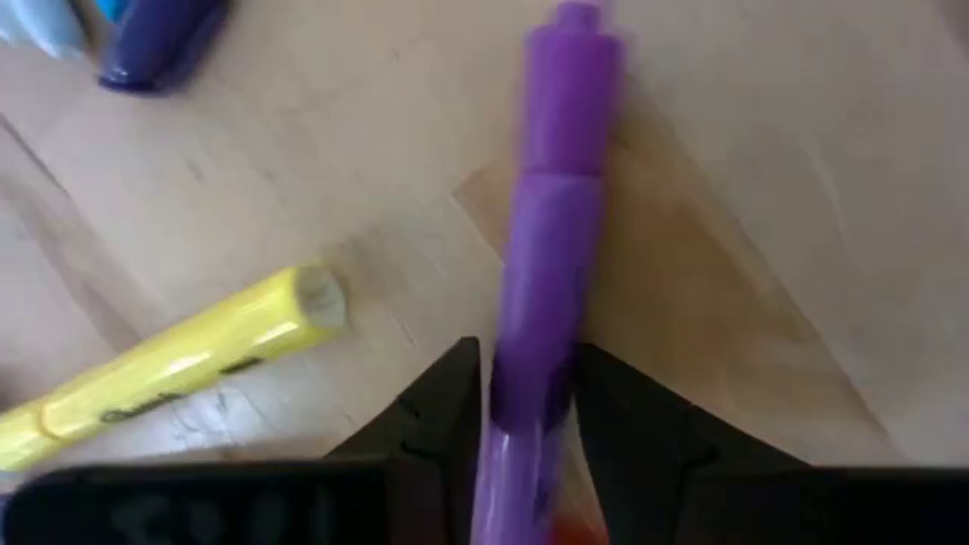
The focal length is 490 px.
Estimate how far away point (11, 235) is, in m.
0.14
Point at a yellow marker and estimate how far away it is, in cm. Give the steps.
Pixel: (167, 371)
Edges: (152, 336), (179, 397)
Span in pixels = √((179 - 152)² + (397 - 336)²) = 67 px
Physical span ≈ 1.7 cm
Distance = focal length × physical span / span in pixels = 490 × 1.7 / 67 = 12.4 cm
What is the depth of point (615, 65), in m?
0.09
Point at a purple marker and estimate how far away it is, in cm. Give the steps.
Pixel: (548, 227)
Edges: (505, 270), (586, 279)
Span in pixels = √((586 - 505)² + (279 - 270)²) = 81 px
Physical span ≈ 1.6 cm
Distance = focal length × physical span / span in pixels = 490 × 1.6 / 81 = 9.7 cm
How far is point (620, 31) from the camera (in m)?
0.09
